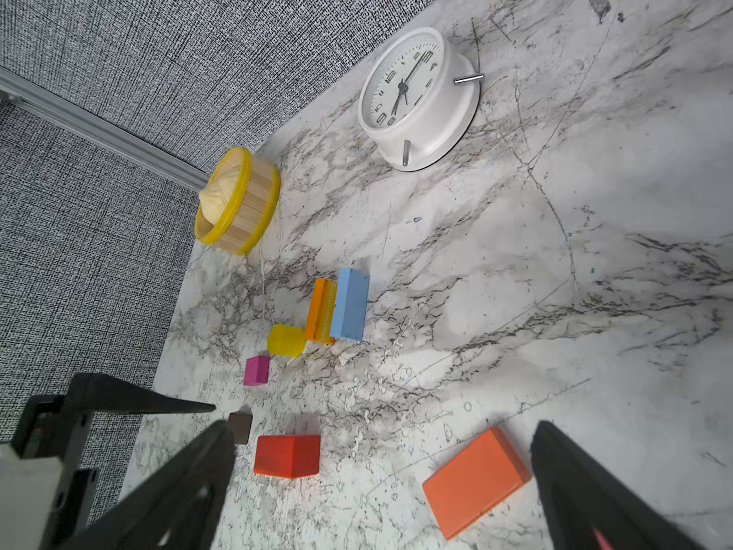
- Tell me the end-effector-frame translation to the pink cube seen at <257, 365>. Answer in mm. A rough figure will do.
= 148 left, 178 down and 217 forward
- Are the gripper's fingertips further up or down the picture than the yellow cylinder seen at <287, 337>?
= down
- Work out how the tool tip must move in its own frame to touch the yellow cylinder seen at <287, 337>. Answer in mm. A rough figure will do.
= 99 left, 124 down and 199 forward
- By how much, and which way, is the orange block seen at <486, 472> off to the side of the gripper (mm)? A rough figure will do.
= 60 right
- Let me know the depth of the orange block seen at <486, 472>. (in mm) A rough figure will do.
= 176
